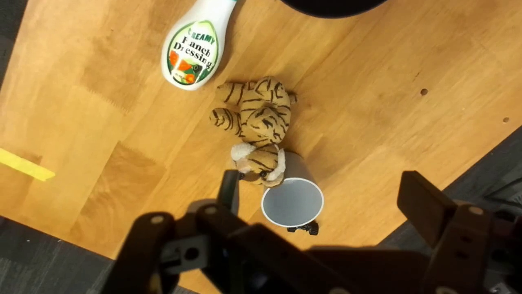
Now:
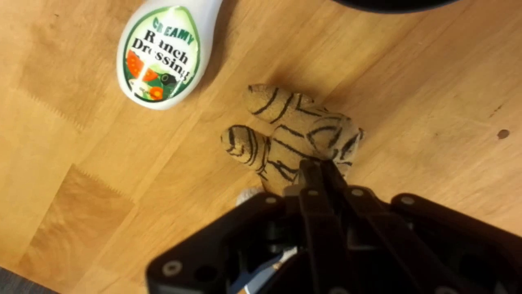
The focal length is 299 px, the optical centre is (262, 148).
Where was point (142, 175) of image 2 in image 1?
[172, 145]
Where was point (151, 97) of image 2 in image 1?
[186, 81]
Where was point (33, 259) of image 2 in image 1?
[82, 225]
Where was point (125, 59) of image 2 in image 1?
[169, 56]
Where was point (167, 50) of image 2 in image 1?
[197, 49]
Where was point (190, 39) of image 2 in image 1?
[212, 40]
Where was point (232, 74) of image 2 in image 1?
[237, 63]
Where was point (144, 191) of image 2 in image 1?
[174, 158]
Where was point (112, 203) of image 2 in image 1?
[148, 171]
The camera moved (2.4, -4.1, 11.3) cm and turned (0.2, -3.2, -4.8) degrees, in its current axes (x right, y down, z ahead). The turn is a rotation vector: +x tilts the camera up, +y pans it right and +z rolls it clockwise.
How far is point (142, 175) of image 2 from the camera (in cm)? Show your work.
In image 1: (172, 145)
Lens distortion: small
Without the rotation = (172, 145) rotated by (-0.2, 3.2, 4.8) degrees = (190, 139)
Disparity in x = 190 - 142 = 48 px
Pixels from centre = 190 - 262 = -72 px
Depth = (focal length * move right - pixels from centre * move ahead) / disparity = (299 * 2.4 - (-72) * 11.3) / 48 = (717.6 - (-813.6)) / 48 = 1531.2 / 48 = 31.9 cm
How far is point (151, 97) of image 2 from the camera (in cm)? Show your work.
In image 1: (186, 81)
Lens distortion: small
Without the rotation = (186, 81) rotated by (-0.2, 3.2, 4.8) degrees = (209, 78)
Disparity in x = 209 - 151 = 58 px
Pixels from centre = 209 - 262 = -53 px
Depth = (focal length * move right - pixels from centre * move ahead) / disparity = (299 * 2.4 - (-53) * 11.3) / 58 = (717.6 - (-598.9)) / 58 = 1316.5 / 58 = 22.7 cm
